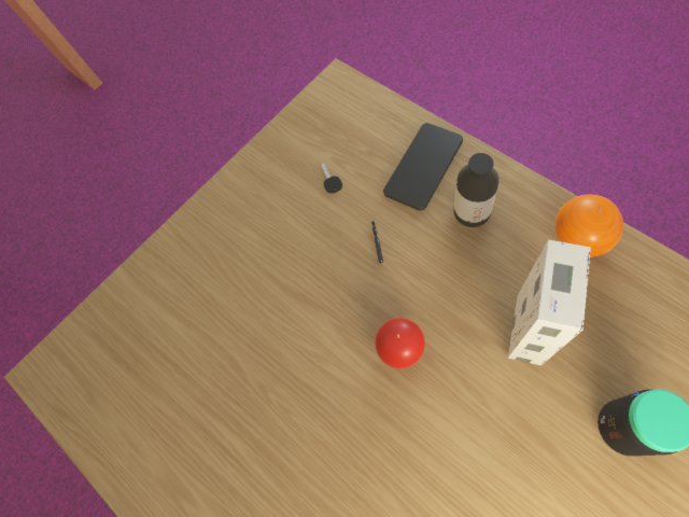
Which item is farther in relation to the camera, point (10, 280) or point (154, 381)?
point (10, 280)

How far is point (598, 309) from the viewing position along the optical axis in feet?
1.937

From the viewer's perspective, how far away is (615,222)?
0.561m

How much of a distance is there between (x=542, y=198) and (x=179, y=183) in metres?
1.303

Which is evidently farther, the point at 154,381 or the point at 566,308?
the point at 154,381

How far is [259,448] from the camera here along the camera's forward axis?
1.938 ft

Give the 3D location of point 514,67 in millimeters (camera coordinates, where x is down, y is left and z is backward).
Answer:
(-667, -591, -1632)

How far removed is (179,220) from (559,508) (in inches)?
24.91

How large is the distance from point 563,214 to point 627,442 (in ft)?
0.886

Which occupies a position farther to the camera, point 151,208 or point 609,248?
point 151,208

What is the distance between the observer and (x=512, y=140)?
1517 mm

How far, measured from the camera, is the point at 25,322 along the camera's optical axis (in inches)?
60.05

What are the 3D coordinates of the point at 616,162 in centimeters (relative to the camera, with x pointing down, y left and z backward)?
(-29.9, -84.1, -143.0)

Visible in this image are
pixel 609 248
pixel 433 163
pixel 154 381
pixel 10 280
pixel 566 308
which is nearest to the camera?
pixel 566 308

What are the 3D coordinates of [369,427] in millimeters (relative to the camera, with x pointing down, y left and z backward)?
(205, -31, -580)

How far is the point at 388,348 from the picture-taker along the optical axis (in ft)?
1.840

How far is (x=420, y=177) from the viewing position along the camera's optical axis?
2.288 ft

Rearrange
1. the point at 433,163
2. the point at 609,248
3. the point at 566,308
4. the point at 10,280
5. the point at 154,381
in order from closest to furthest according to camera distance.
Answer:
the point at 566,308 < the point at 609,248 < the point at 154,381 < the point at 433,163 < the point at 10,280

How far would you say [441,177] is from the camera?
2.275ft

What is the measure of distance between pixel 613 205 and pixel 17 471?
61.88 inches

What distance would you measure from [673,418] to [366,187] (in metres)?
0.471

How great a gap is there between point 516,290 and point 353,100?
0.403 m

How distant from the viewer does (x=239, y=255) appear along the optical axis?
701 mm
